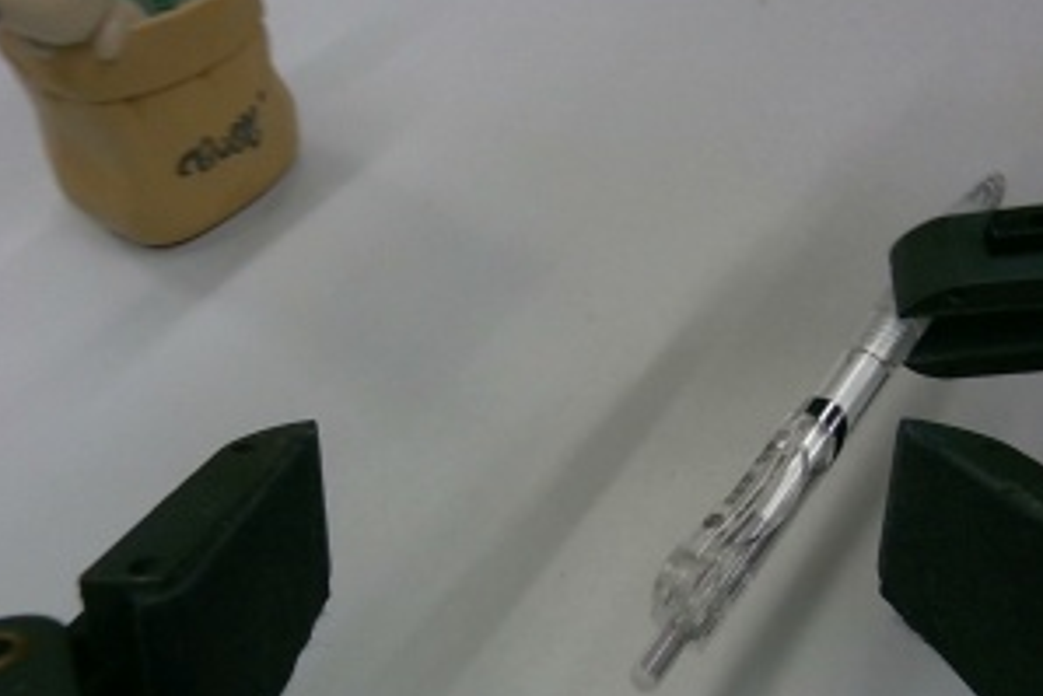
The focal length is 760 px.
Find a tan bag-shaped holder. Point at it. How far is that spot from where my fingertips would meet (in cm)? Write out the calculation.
Where the fingertips would meet: at (610, 460), depth ≈ 11.4 cm
Tan bag-shaped holder: at (173, 120), depth ≈ 23.1 cm
Forward = object depth − fingertip depth = 23.1 − 11.4 = 11.7 cm
Right of the fingertips ≈ -12.4 cm
Down from the fingertips ≈ -9.6 cm
Distance = √(forward² + right² + down²) = √(11.7² + (-12.4)² + (-9.6)²) = 19.6 cm
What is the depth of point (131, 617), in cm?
6.3
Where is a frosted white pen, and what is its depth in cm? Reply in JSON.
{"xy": [887, 334], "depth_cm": 16.3}
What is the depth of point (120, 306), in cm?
25.5
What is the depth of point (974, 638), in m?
0.083
